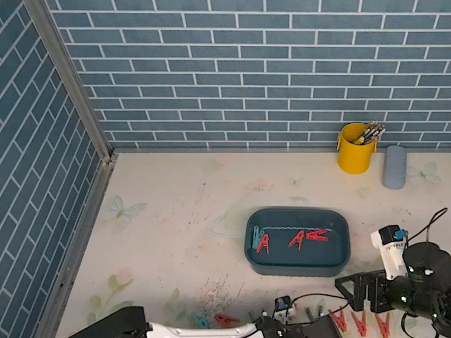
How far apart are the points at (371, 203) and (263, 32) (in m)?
0.522
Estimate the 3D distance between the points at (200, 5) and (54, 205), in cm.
59.0
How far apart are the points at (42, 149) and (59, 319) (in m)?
0.388
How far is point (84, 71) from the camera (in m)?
1.058
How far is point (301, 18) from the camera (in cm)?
94.5
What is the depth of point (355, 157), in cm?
116.0
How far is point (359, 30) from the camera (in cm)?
97.7
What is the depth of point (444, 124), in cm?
120.9
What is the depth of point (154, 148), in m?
1.261
